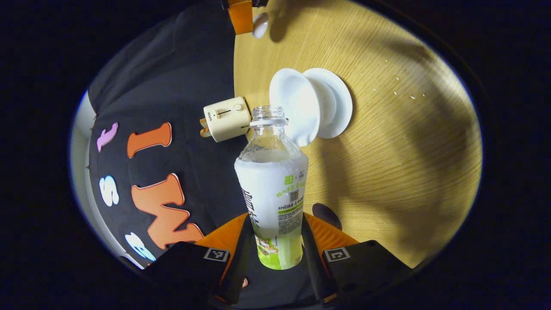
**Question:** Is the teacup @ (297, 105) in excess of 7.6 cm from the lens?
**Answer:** yes

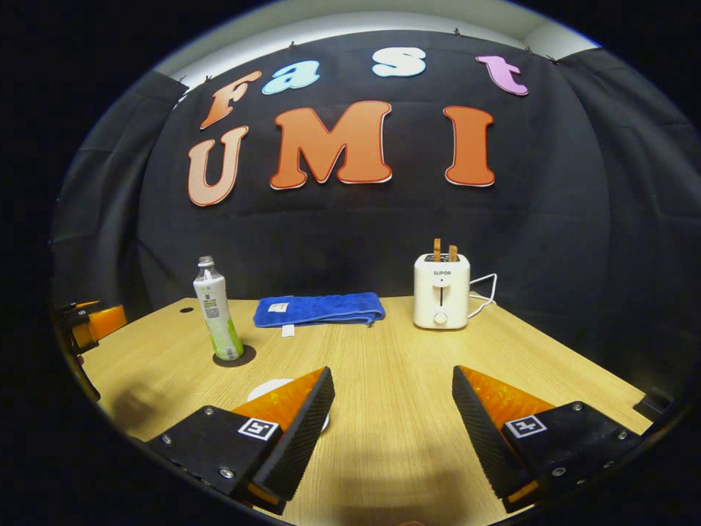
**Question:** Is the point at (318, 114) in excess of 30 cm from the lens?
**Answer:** yes

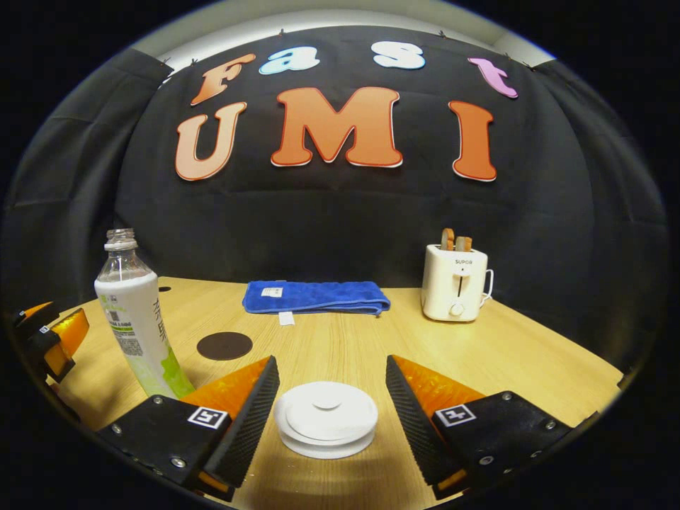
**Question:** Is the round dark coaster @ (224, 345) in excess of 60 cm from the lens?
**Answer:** no

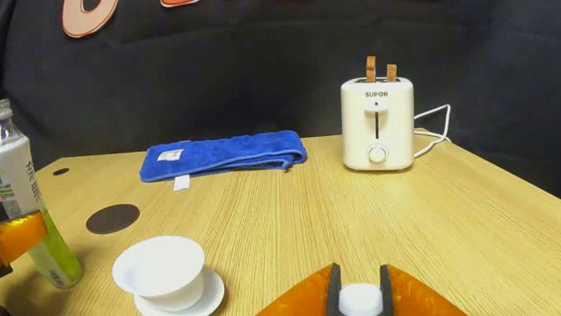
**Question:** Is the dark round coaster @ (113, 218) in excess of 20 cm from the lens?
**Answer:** yes

